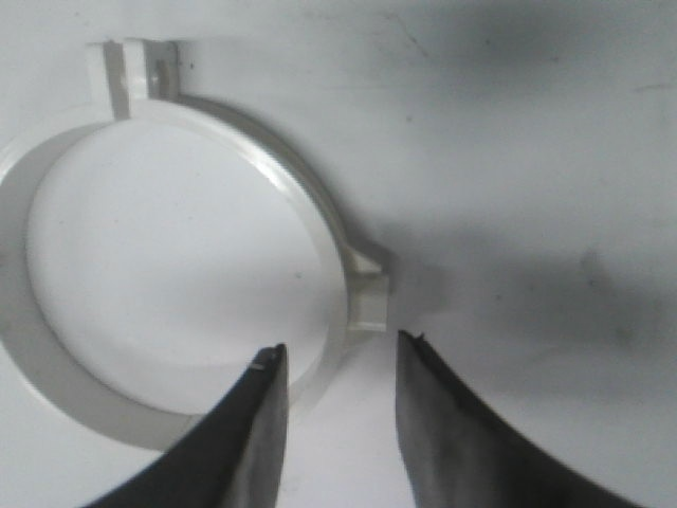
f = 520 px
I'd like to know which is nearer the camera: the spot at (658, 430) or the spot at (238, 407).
spot at (238, 407)
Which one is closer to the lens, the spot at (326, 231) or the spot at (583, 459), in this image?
spot at (326, 231)
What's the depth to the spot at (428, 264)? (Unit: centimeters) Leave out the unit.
16.6
